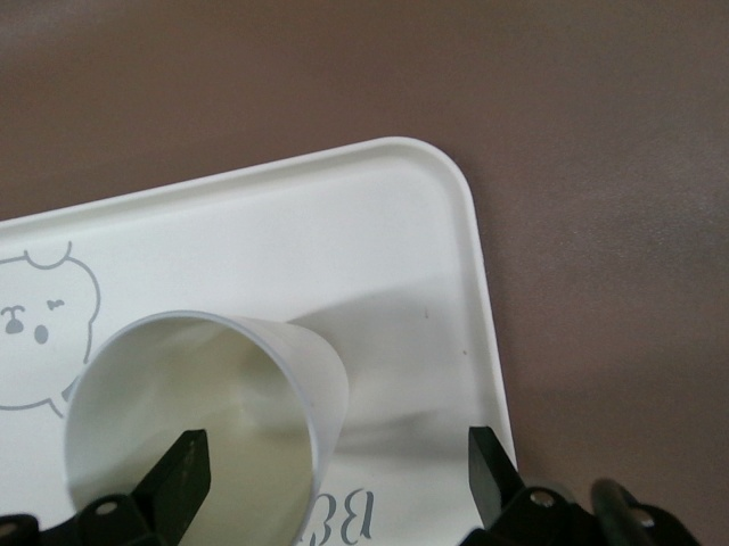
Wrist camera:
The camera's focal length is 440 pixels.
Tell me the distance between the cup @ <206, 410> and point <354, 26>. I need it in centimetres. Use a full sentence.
The distance of the cup @ <206, 410> from point <354, 26> is about 18.2 centimetres.
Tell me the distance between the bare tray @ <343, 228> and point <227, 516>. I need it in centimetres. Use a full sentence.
The distance of the bare tray @ <343, 228> from point <227, 516> is about 12.1 centimetres.
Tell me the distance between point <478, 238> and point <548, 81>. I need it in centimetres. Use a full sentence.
The distance of point <478, 238> from point <548, 81> is about 7.3 centimetres.
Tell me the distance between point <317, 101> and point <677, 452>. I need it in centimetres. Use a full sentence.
The distance of point <317, 101> from point <677, 452> is about 21.2 centimetres.
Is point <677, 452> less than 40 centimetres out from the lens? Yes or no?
yes
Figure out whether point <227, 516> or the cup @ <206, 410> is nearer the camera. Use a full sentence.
Out of the cup @ <206, 410> and point <227, 516>, closest to the camera is point <227, 516>.
